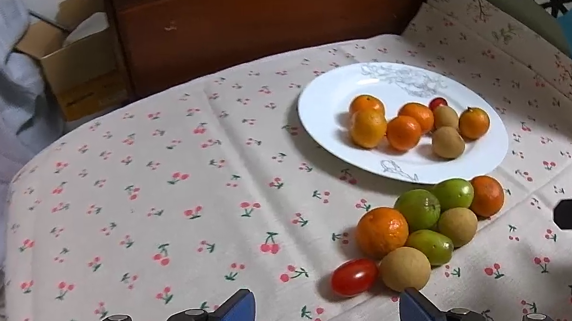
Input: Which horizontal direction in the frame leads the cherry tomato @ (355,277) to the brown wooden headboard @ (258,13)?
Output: Left
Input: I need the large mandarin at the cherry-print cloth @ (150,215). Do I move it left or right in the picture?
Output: Left
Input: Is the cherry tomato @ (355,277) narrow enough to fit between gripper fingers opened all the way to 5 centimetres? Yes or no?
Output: Yes
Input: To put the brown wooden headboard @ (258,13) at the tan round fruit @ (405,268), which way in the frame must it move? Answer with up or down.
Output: Down
